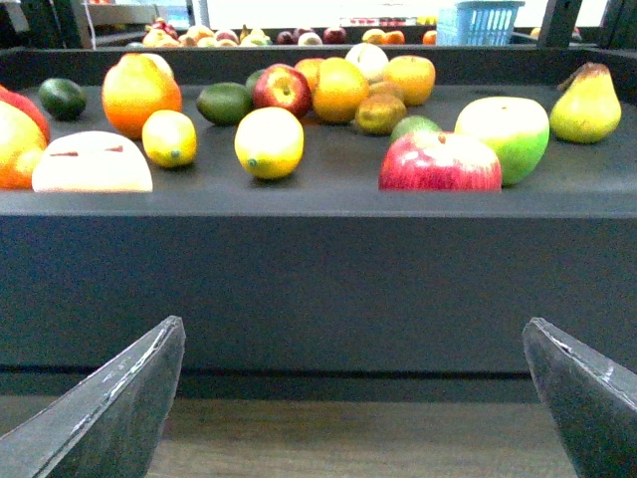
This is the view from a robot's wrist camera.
Checking: how far is the surface at <149, 381> from the surface at <367, 60>? Answer in centimetres.
Around 67.2 centimetres, point to point.
Checking: how far is the surface at <241, 168> from the surface at <490, 125>? Answer in centimetres.
Around 25.1 centimetres, point to point.
Checking: how far is the surface at <524, 120> from the surface at <125, 401>? Answer in centimetres.
Around 37.5 centimetres, point to point.
How much deeper does the surface at <367, 60> sit in the image than the surface at <161, 108>? Answer in centimetres.
Roughly 14.7 centimetres.
Say the depth of the surface at <241, 168>. Answer in centimetres.
Roughly 43.2 centimetres.
Checking: how far is the surface at <149, 381> from my camera right now? Answer in centimetres.
8.2 centimetres.
Where along the depth axis is the surface at <524, 120>, counting from the camera? Answer in centimetres.
It's about 34.6 centimetres away.
How far away does the surface at <490, 125> sit from the point where this was shot? Answer in centimetres.
34.8 centimetres, roughly.
